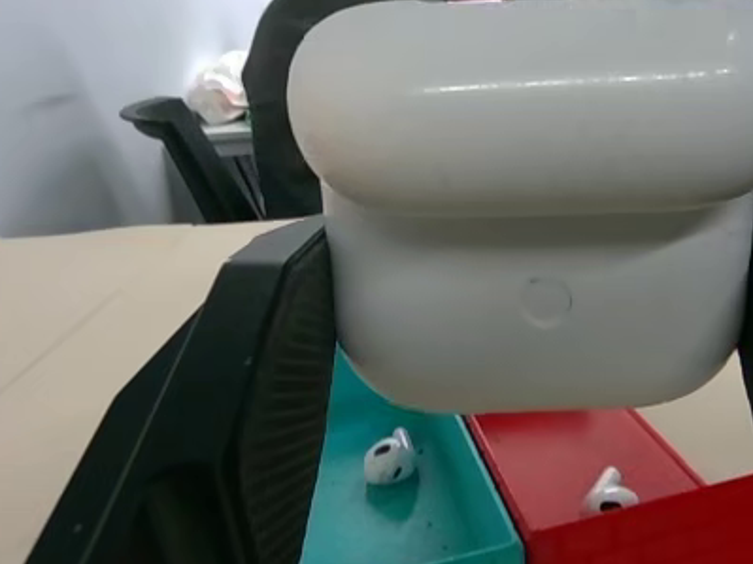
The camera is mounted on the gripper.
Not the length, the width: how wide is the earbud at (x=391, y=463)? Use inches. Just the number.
0.8
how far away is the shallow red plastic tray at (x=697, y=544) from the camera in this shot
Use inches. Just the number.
9.1
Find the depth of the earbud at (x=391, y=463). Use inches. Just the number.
11.8
